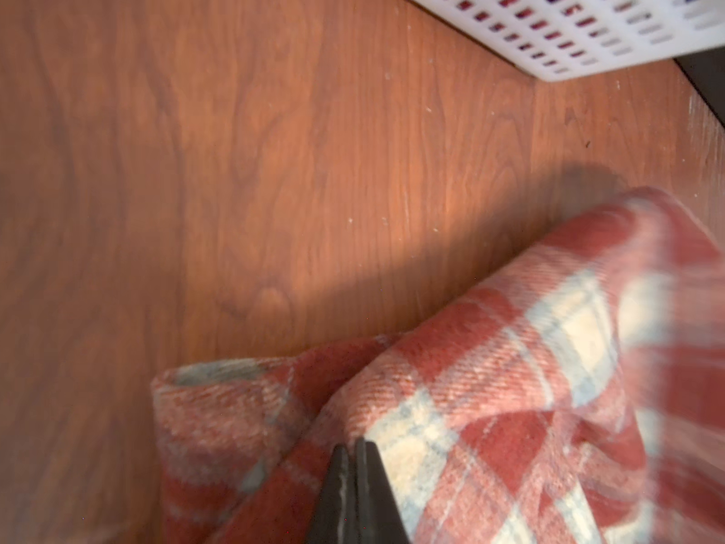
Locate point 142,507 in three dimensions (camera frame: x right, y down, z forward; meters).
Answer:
(-0.073, 0.073, 0.098)

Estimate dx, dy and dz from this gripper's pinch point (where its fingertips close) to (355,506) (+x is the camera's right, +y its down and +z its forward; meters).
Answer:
(0.000, -0.001, -0.025)

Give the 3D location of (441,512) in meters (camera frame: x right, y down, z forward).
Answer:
(0.030, 0.086, 0.116)

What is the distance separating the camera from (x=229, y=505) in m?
0.11

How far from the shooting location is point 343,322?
131 mm

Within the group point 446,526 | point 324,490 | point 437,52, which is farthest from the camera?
point 437,52

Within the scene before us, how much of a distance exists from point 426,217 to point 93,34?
0.442 ft

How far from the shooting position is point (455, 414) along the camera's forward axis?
10.8cm

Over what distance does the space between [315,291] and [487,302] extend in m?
0.07

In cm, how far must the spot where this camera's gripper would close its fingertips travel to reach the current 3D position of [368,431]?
0.6

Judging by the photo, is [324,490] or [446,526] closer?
[324,490]

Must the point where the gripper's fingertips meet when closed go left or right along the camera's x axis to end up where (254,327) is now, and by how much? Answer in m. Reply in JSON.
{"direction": "left", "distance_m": 0.040}

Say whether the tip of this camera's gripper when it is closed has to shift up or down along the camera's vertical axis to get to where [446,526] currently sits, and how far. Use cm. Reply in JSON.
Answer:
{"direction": "down", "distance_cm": 4.0}

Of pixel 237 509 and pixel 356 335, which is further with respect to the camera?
pixel 356 335

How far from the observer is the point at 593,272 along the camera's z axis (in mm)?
143

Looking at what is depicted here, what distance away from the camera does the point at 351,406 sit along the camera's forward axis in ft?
0.32

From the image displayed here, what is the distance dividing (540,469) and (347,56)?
20.3 cm

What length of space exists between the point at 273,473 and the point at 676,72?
42.9 centimetres

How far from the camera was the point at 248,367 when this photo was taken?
0.11 m

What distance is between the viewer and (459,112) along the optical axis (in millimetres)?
160

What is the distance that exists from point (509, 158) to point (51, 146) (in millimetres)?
200

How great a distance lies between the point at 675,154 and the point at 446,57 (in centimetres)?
27.6

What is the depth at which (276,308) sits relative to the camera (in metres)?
0.12

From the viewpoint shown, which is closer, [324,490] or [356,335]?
[324,490]

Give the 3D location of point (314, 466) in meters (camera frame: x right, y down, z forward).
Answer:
(-0.015, 0.057, 0.094)

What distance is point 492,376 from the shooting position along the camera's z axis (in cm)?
11.4

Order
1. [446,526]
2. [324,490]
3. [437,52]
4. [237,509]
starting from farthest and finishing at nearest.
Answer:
[437,52] → [446,526] → [237,509] → [324,490]
